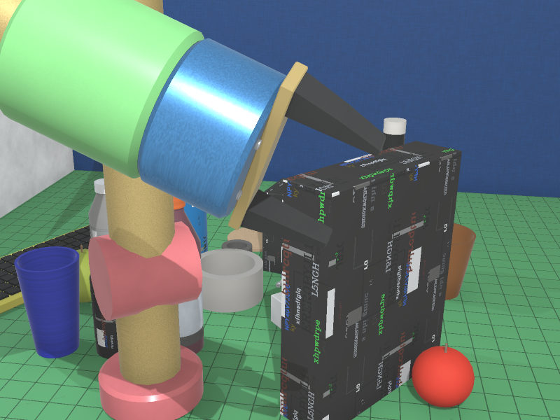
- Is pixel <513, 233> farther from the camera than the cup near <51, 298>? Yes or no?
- yes
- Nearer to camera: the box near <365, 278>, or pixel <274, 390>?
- The box near <365, 278> is closer to the camera.
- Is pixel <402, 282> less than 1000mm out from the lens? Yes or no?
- yes
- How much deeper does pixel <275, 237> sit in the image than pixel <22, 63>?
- Estimated 670mm.
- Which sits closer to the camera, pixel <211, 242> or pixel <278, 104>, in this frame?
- Should be pixel <278, 104>.
